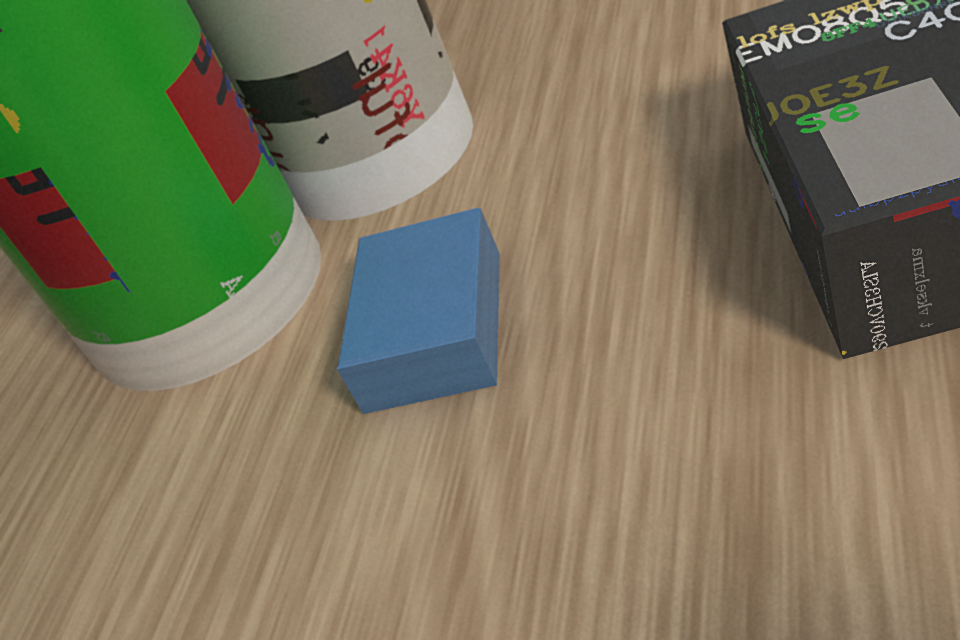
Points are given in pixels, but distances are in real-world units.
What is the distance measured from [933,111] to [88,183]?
0.151m

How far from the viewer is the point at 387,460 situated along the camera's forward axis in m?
0.213

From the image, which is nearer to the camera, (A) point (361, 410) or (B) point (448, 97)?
(A) point (361, 410)

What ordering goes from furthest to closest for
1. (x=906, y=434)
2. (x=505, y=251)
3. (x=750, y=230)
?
(x=505, y=251), (x=750, y=230), (x=906, y=434)

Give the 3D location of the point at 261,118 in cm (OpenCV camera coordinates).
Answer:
(-5.0, -4.6, 26.1)

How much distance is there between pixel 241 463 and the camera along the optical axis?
226mm

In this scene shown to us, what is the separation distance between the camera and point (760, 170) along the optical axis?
9.37 inches

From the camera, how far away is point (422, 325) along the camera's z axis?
0.704 ft

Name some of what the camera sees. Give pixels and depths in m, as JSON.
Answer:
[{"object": "block", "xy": [422, 313], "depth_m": 0.217}]

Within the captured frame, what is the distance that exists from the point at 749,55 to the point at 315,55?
0.092m

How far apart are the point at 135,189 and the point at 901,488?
0.147 metres

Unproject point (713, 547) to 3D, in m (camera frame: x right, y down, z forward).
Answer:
(0.036, 0.035, 0.176)

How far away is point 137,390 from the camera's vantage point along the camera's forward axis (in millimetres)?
254

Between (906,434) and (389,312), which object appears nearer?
(906,434)

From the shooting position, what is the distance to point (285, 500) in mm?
214

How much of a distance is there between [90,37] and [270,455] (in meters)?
0.085

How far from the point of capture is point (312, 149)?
26.2 cm

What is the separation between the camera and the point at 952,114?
0.185 m
